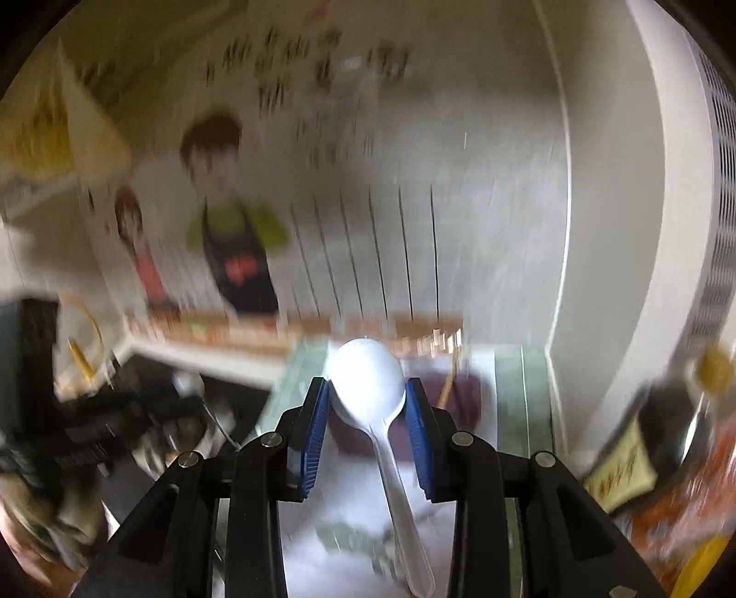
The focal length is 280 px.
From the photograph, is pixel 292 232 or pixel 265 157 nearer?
pixel 265 157

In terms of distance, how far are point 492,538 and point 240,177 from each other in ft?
1.579

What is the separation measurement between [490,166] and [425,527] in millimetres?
432

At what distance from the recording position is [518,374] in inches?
14.72

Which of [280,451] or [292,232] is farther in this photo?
[292,232]

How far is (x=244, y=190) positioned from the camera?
1.278 feet

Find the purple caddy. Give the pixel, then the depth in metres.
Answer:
(453, 398), 0.327 metres

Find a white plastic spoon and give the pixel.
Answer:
(368, 375)

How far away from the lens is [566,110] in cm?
20.3

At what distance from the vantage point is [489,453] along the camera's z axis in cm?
6.7

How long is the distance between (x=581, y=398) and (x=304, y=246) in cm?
42.6

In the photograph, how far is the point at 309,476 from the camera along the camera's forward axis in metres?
0.070

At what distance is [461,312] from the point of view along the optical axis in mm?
401

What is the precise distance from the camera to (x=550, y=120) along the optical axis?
220mm

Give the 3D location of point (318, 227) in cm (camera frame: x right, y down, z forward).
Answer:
(-7.1, -12.3, 39.3)

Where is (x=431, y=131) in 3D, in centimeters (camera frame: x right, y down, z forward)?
(7.5, -21.2, 27.7)

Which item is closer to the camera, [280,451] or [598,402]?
[280,451]

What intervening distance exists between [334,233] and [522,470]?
0.375 meters

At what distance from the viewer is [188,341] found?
26.32 inches
